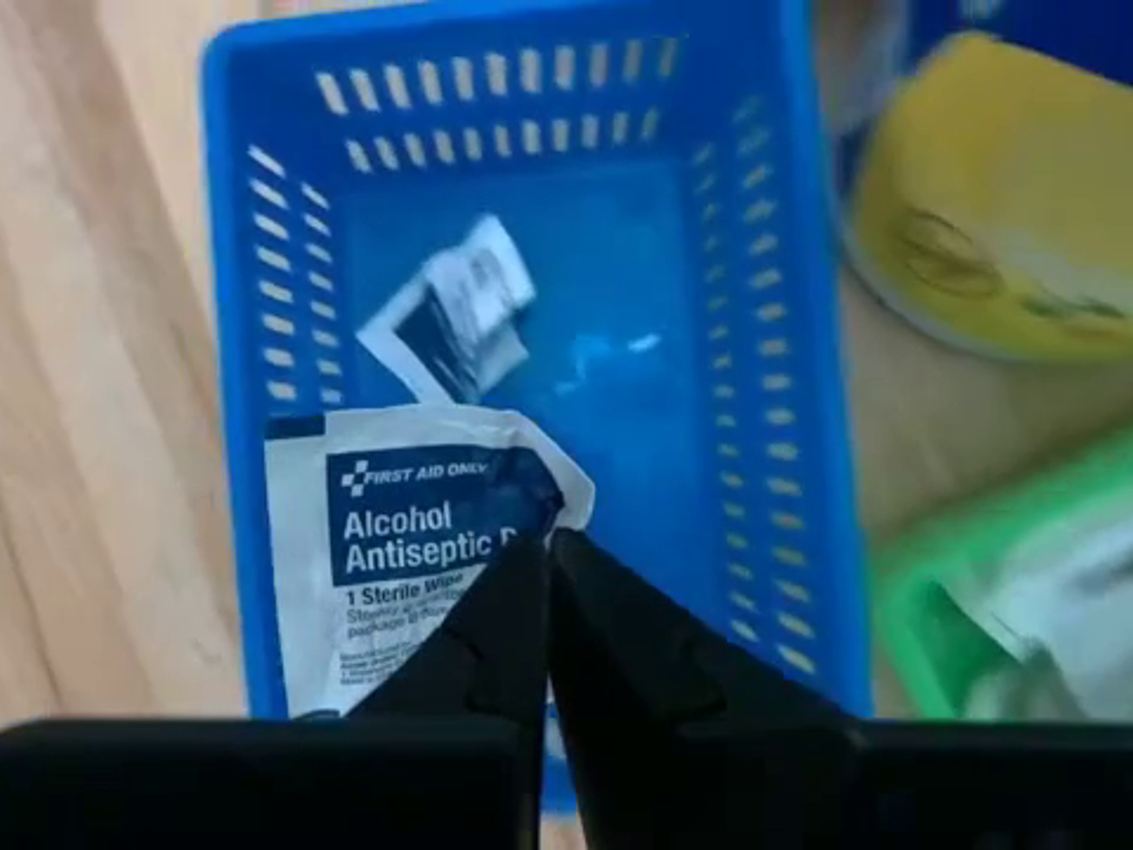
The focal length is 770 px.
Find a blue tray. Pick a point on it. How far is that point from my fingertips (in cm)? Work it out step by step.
Where the fingertips would meet: at (540, 559), depth: about 10.9 cm
Blue tray: at (747, 449), depth: about 16.5 cm
Ahead = object depth - fingertip depth = 16.5 - 10.9 = 5.6 cm
Right of the fingertips: about 5.0 cm
Down from the fingertips: about -1.4 cm
Total distance = sqrt(ahead^2 + right^2 + down^2) = sqrt(5.6^2 + 5.0^2 + (-1.4)^2) = 7.6 cm
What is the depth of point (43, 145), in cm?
20.0
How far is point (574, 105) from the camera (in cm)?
16.9
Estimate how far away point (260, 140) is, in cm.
15.1
